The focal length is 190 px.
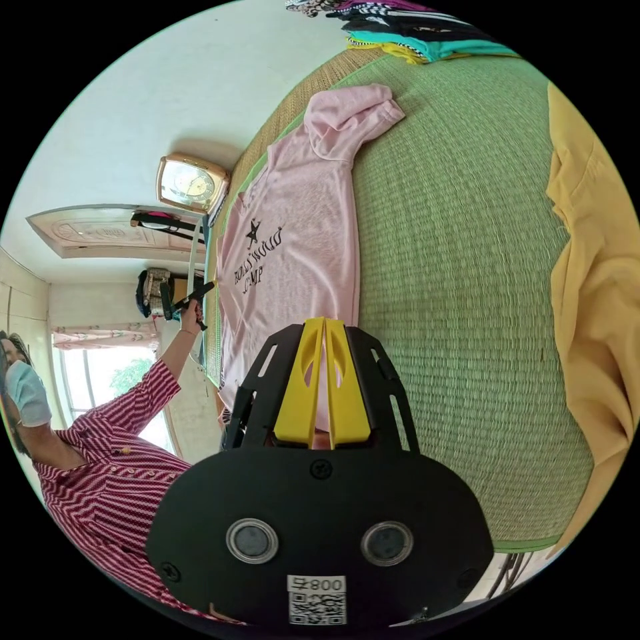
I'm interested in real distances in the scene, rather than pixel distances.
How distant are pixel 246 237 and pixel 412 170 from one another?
1.313 feet

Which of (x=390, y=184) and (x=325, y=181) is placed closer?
(x=390, y=184)

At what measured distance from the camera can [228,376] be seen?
489 mm

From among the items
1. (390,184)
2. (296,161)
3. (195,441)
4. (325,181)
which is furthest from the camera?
(195,441)

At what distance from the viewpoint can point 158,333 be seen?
6.446 ft

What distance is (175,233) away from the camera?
0.891m

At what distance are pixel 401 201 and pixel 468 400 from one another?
0.179 meters

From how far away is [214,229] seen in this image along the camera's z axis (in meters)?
0.757

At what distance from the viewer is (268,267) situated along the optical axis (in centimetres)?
32.4

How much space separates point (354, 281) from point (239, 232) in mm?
442

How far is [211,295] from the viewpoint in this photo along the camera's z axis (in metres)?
0.721

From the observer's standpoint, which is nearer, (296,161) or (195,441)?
(296,161)

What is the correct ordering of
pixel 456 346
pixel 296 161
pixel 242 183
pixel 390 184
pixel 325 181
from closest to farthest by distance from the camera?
pixel 456 346 → pixel 390 184 → pixel 325 181 → pixel 296 161 → pixel 242 183

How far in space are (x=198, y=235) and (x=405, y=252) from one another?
1119 millimetres

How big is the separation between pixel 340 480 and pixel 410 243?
0.540ft

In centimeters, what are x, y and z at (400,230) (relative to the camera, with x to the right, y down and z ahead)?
(6.9, -8.5, 14.6)

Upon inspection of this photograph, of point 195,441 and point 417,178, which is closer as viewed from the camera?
point 417,178

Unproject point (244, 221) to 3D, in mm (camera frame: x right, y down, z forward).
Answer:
(-208, -275, 429)

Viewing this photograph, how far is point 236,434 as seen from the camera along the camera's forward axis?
0.060 m

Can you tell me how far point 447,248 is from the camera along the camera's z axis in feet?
0.390

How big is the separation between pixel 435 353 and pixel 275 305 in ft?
0.821

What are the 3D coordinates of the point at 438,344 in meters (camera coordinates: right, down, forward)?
(0.089, 0.014, 0.128)

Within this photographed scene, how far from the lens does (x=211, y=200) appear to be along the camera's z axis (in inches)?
28.24
